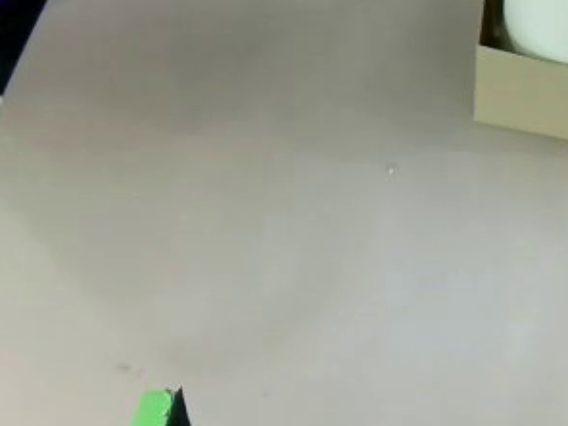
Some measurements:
nearer the camera? pixel (348, 332) or pixel (217, 102)
Reply in plain English.
Checking pixel (348, 332) against pixel (217, 102), the one with less depth is pixel (348, 332).
Checking: how far is pixel (171, 290) from my camera right now? Reply in plain English.
From the viewpoint of this photo, pixel (171, 290) is 17.0 inches away.
From this vantage point, how far off is pixel (142, 388)? Reply in plain English.
Judging by eye, pixel (142, 388) is 16.4 inches from the camera.
I need the actual distance from pixel (177, 6) to pixel (217, 102), not the on-screen one. Reply in plain English.
The actual distance between pixel (177, 6) and pixel (217, 102) is close to 3.6 inches.
Pixel (267, 181): more than 32 inches from the lens or not?
Nope.
What depth would a depth sensor at the camera report for pixel (125, 290)? Reply in plain English.
The camera sees pixel (125, 290) at a depth of 17.3 inches.
